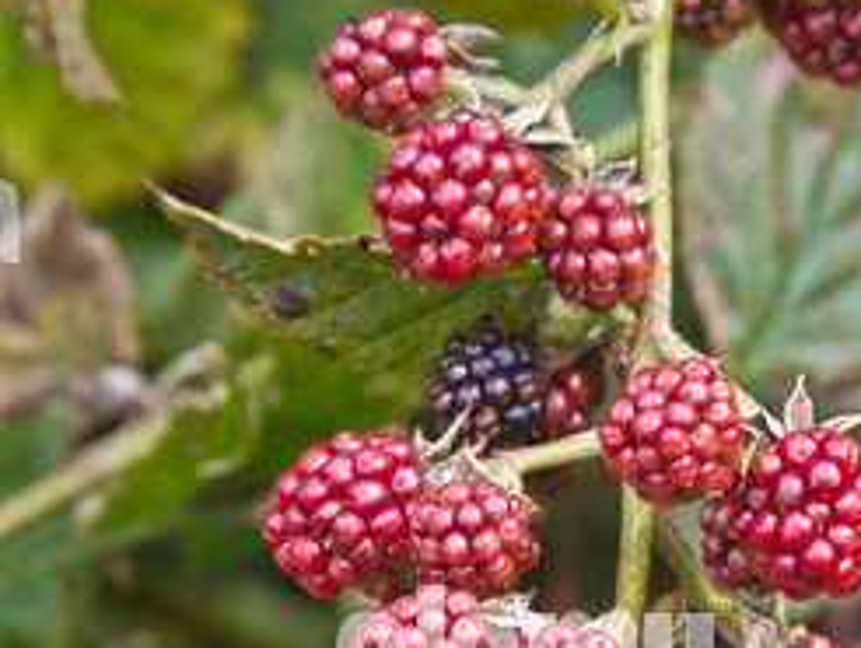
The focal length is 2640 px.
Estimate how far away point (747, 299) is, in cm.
34.2
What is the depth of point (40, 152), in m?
0.394
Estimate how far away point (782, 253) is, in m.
0.347
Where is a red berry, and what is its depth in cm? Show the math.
Position in the image: (460, 197)
Edges: (397, 260), (519, 145)
Size in the image = sqrt((519 - 397)^2 + (260 - 145)^2) = 168 px
Actual size ≈ 1.4 cm
Depth = focal length * actual size / size in the image = 2640 * 1.4 / 168 = 22.0 cm
